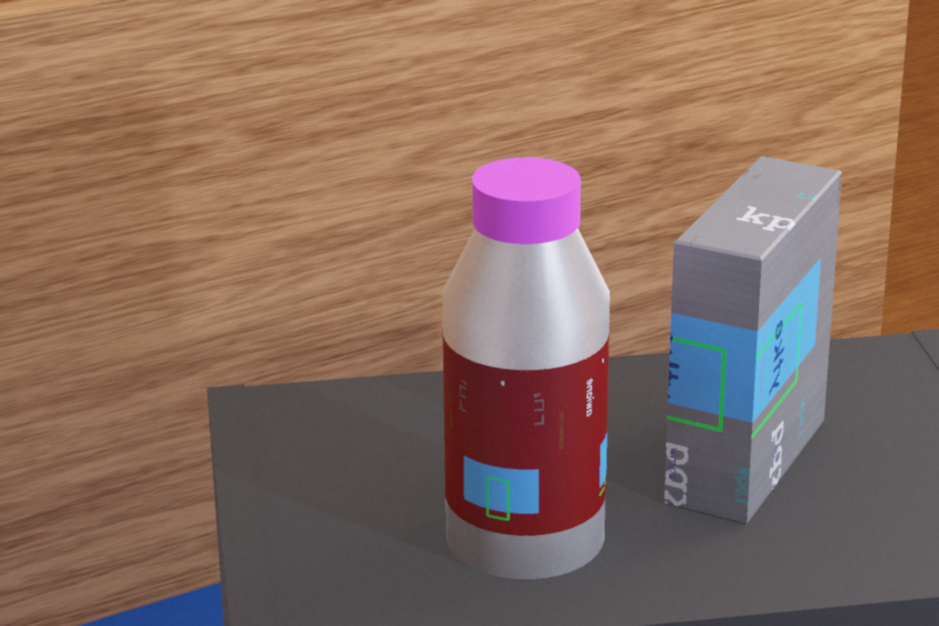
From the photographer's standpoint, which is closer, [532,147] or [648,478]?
[648,478]

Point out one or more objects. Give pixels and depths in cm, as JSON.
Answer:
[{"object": "box", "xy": [750, 336], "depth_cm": 64.7}]

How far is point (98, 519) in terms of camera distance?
3.611ft

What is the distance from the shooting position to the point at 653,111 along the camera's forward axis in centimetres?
117.1

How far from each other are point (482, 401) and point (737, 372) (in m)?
0.08

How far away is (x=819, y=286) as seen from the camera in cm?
69.3

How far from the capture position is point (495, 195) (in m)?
0.61

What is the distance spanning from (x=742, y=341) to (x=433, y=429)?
125mm

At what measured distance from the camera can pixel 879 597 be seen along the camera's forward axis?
2.104 ft

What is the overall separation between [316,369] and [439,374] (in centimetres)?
37.3

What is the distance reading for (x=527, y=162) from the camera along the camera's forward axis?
2.064ft

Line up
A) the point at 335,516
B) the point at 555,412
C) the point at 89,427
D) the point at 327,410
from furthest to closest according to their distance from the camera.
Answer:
the point at 89,427 > the point at 327,410 > the point at 335,516 > the point at 555,412

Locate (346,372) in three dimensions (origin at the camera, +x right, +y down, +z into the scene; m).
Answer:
(-0.063, 0.030, 1.140)

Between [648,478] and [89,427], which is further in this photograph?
[89,427]

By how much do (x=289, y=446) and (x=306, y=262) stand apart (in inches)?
15.25

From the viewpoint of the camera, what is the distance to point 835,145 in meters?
1.25

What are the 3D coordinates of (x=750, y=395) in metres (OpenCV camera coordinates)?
(0.083, 0.024, 0.655)

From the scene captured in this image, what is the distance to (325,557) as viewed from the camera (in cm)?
66.3
